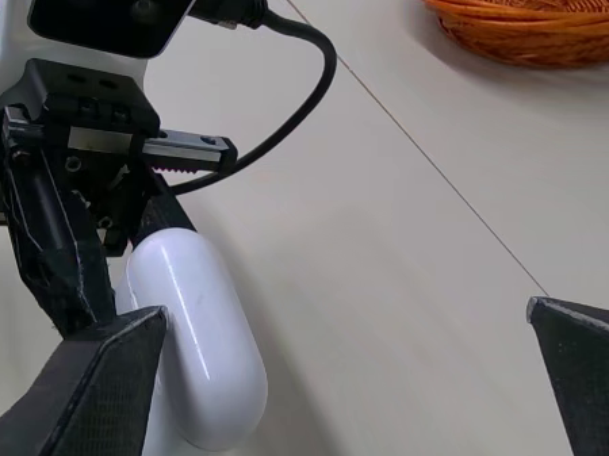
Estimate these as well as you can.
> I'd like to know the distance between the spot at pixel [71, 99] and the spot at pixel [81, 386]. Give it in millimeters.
around 119 mm
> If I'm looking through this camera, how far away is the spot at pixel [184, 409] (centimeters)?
around 9.6 cm
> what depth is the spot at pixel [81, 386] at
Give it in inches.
around 2.6 in
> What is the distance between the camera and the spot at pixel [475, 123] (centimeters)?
around 44.8 cm
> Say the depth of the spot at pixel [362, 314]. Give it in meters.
around 0.322 m
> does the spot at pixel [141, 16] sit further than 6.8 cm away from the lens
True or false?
true
